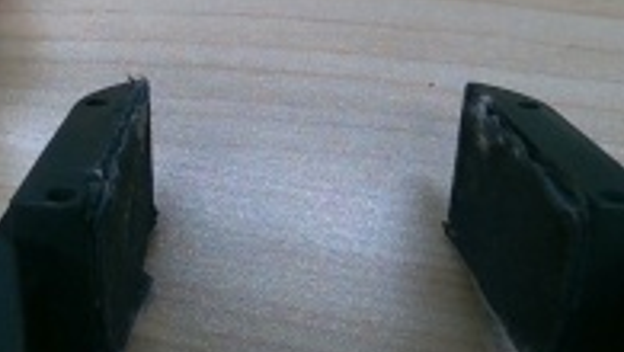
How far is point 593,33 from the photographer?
13.6cm

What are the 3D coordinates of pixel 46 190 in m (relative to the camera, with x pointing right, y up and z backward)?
(-0.027, -0.001, -0.069)

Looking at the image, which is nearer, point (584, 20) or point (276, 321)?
point (276, 321)

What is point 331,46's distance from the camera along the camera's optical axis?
129mm

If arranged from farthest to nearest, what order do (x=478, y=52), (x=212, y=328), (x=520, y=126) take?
1. (x=478, y=52)
2. (x=212, y=328)
3. (x=520, y=126)

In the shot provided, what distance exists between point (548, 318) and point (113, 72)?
83 mm

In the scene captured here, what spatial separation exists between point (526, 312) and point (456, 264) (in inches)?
1.30

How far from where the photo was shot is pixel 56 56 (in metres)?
0.122

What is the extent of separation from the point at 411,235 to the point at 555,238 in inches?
1.64

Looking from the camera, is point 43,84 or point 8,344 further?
point 43,84

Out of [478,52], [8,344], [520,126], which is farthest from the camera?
[478,52]

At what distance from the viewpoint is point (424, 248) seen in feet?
0.377

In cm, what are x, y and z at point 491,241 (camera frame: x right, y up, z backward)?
(2.2, -0.8, -8.9)

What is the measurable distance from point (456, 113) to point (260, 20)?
0.130 ft

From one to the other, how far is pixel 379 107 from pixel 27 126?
0.062 m

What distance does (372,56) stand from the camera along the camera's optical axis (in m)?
0.129

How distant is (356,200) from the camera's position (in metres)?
0.117

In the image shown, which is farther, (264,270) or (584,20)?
(584,20)

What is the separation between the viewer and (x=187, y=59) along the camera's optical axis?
0.125m

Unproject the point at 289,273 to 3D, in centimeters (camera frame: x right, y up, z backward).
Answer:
(-0.4, -1.5, -11.1)

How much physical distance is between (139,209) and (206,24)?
52 mm

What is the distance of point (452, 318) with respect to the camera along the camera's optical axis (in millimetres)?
111

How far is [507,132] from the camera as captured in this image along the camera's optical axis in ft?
0.277
